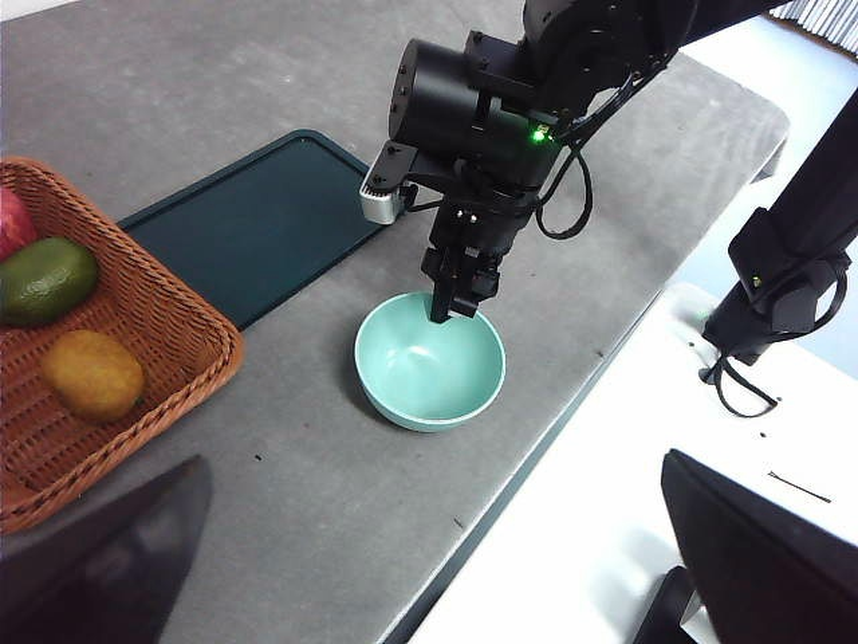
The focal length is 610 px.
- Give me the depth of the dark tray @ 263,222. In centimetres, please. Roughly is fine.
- about 60 cm
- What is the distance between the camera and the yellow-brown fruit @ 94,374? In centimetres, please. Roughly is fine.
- about 42 cm
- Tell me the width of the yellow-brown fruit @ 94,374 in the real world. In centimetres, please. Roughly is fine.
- about 7 cm
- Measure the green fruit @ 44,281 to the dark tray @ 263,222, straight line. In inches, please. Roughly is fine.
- about 8 in
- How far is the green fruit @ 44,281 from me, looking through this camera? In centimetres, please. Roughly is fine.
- about 45 cm
